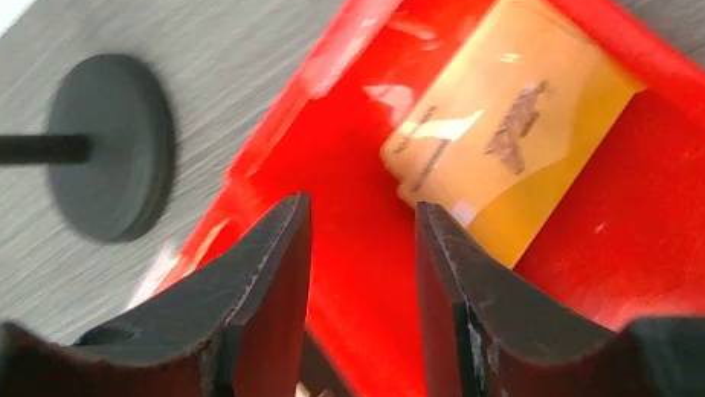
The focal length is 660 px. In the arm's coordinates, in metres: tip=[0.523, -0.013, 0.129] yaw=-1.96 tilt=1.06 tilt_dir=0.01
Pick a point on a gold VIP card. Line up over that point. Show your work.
Gold VIP card: pixel (498, 136)
Going straight down, the gripper lands at: (527, 198)
Offset right in the image ≈ -0.010 m
Offset up in the image ≈ 0.022 m
Image right, in the arm's axes = (cos(yaw), sin(yaw)) = (cos(-1.96), sin(-1.96)) = (-0.379, -0.925)
Image up, in the arm's axes = (-sin(yaw), cos(yaw)) = (0.925, -0.379)
Move = offset right * image right + offset up * image up = -0.010 * (-0.379, -0.925) + 0.022 * (0.925, -0.379) = (0.024, 0.001) m
Goal = tip + move = (0.523, -0.013) + (0.024, 0.001) = (0.547, -0.012) m
Distance to move = sqrt(0.024^2 + 0.001^2) = 0.024 m
Lined up already (within 0.02 m)? 0.024 >= 0.02, so no
